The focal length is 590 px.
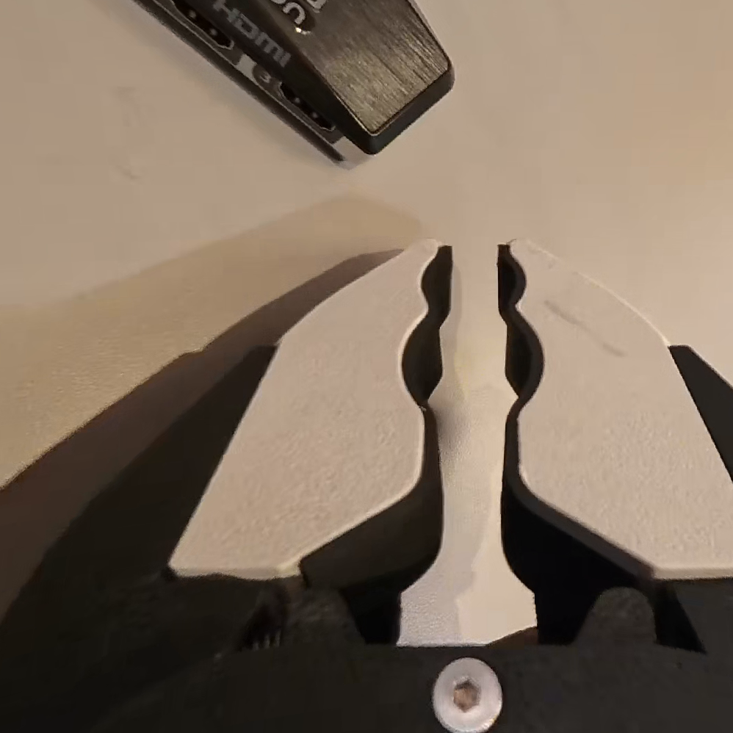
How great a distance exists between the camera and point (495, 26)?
6.83 inches

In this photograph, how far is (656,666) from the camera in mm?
52

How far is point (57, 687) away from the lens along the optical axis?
0.065m

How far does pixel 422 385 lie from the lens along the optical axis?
105mm

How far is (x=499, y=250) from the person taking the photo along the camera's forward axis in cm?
11.8

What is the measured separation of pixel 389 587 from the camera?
0.081 m

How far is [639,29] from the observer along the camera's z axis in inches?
8.15
